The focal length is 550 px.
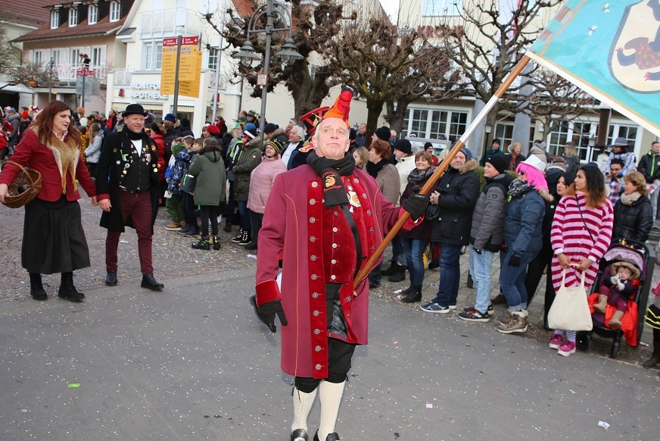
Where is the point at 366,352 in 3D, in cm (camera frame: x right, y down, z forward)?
(34, 120, 497)

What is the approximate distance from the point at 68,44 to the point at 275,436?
42083 millimetres

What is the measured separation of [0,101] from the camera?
45.4 metres

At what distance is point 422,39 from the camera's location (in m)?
15.9

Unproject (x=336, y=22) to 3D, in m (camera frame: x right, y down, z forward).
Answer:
(0.20, -5.82, 16.12)

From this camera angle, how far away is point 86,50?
38.1 meters

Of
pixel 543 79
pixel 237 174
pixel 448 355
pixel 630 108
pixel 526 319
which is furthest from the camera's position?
pixel 543 79

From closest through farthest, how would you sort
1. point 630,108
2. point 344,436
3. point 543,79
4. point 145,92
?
point 630,108, point 344,436, point 543,79, point 145,92

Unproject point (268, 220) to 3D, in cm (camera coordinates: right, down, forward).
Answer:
(-34, 0, 307)

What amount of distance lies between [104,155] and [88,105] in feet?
119

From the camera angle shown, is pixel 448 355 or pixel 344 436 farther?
pixel 448 355

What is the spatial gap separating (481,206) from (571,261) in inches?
49.1

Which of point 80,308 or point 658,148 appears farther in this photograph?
point 658,148

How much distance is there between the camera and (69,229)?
555cm

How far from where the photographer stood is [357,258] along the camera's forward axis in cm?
306

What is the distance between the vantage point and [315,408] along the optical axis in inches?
155

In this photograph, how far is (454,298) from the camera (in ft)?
21.9

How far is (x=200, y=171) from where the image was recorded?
8668 millimetres

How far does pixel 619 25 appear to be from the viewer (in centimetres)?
297

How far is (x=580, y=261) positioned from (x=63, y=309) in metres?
5.08

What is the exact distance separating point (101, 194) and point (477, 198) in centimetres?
422

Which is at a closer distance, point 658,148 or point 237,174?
point 237,174

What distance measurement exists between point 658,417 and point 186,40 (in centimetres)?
1876
